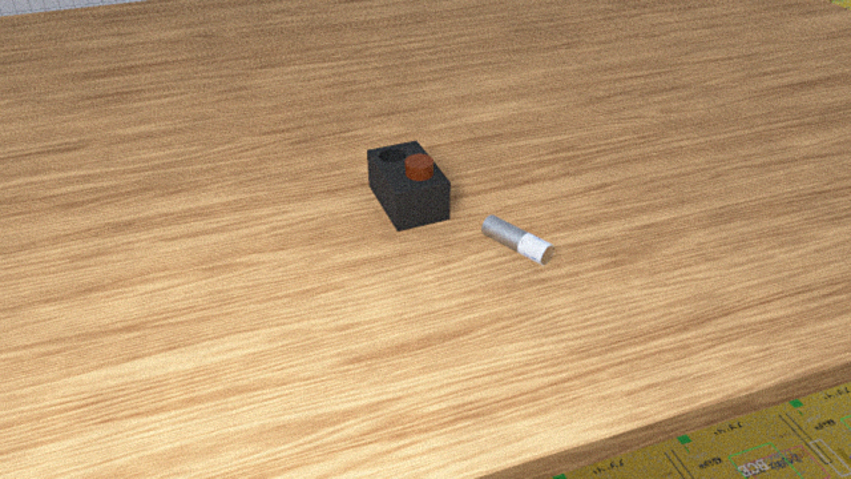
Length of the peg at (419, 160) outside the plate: 1.4 centimetres
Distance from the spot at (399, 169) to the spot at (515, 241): 13.8 centimetres
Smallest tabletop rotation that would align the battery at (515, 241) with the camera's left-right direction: 44°
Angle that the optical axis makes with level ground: 36°
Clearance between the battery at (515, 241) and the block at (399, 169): 4.1 centimetres
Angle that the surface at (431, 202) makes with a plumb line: 0°
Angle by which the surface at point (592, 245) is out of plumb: 90°
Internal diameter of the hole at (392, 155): 2.8 centimetres
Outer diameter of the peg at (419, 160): 2.8 centimetres
